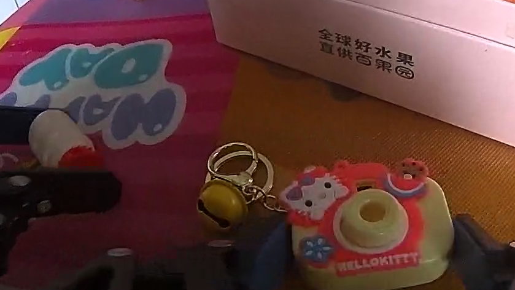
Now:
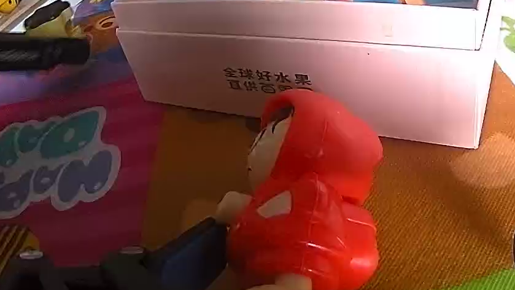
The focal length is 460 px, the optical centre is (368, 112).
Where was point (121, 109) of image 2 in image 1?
[189, 46]
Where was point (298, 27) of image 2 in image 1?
[408, 5]
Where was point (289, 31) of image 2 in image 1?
[404, 8]
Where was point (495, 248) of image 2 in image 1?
out of view
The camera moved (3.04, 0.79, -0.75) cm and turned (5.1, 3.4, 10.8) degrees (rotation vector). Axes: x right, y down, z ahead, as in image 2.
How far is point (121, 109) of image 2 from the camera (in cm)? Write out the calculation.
Same point in image 1: (189, 46)
Lens distortion: too large to triangulate
Depth ≈ 25.5 cm
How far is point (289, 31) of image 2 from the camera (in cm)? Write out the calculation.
Same point in image 1: (404, 8)
Lens distortion: small
Corrected for the turn = (404, 8) rotated by (-5.1, -3.4, -10.8) degrees = (360, 48)
Parallax in x = 360 − 289 = 71 px
Pixels from centre = 360 − 368 = -8 px
Depth = (focal length × move right − pixels from centre × move ahead) / parallax = (460 × 3.04 − (-8) × (-0.75)) / 71 = (1398.4 − 6) / 71 = 1392.4 / 71 = 19.6 cm
